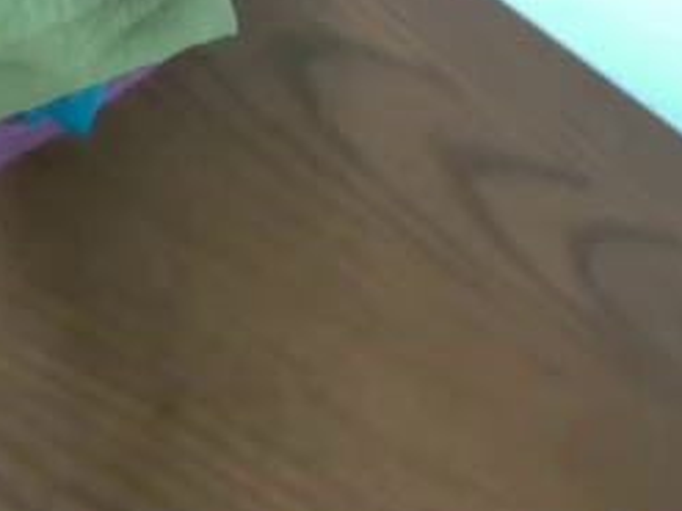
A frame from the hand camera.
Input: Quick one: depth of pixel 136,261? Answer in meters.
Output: 0.379 m
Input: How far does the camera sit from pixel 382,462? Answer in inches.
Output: 17.4 in
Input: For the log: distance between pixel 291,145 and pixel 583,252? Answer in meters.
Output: 0.196 m
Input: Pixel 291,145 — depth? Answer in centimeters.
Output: 43.1 cm
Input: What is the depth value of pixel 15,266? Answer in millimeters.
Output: 347 mm
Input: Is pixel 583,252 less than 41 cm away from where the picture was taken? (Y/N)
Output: N
